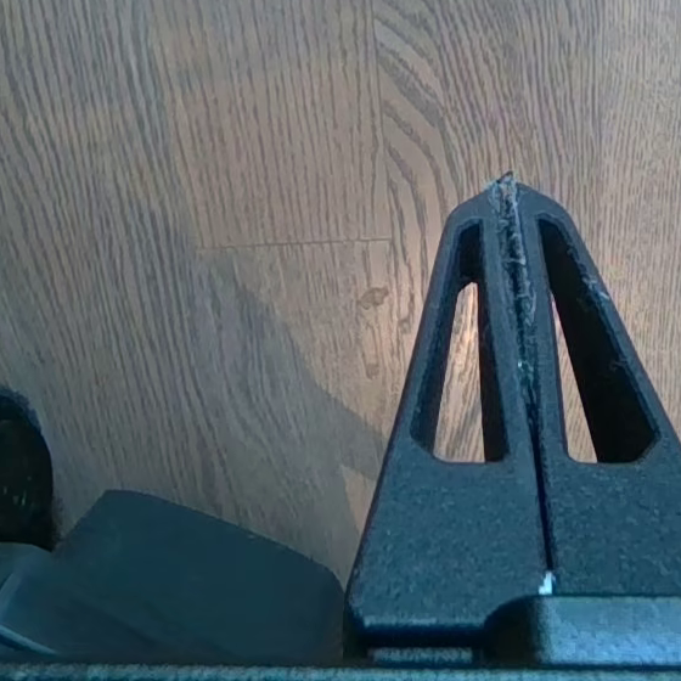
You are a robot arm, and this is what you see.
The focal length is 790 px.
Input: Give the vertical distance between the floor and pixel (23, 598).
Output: Approximately 0.190 metres
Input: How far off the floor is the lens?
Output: Approximately 0.439 metres
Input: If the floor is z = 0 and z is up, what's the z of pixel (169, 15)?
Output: Approximately 0.000 metres
